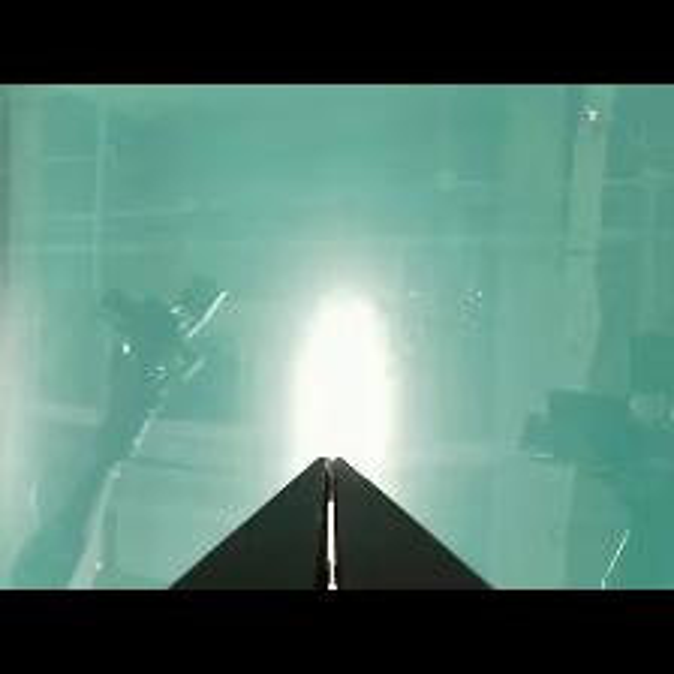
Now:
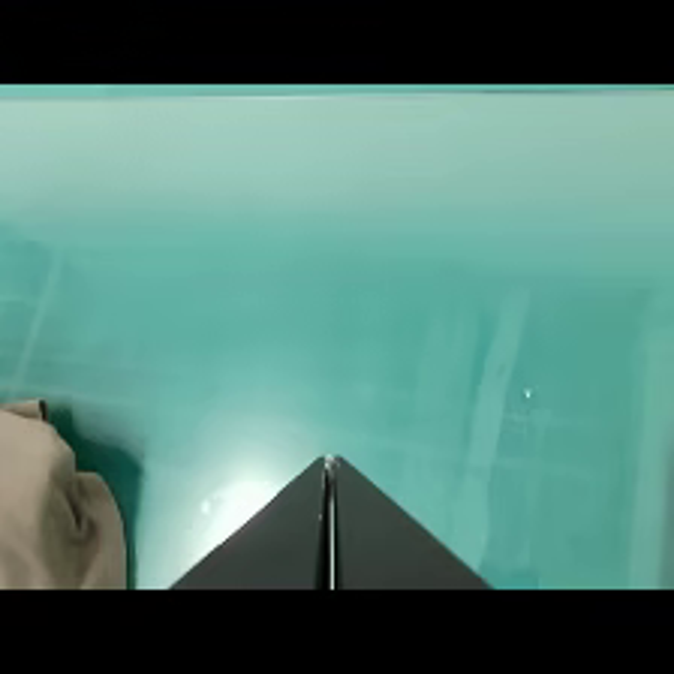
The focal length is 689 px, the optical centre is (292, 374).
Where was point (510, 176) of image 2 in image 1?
out of view
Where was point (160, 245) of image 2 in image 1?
out of view
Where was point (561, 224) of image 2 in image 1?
out of view
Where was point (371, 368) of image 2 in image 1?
[351, 134]
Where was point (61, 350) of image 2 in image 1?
out of view
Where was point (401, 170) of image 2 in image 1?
out of view
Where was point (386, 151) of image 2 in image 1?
out of view
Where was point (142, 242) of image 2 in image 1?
out of view
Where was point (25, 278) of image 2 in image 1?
out of view
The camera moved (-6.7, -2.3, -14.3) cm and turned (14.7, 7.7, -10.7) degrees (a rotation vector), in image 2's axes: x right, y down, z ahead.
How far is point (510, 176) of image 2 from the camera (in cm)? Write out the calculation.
Same point in image 1: out of view, so can't triangulate
Depth by eye ~ 55.4 cm
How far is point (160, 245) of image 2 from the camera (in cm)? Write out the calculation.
Same point in image 1: out of view, so can't triangulate
Depth by eye ~ 62.6 cm
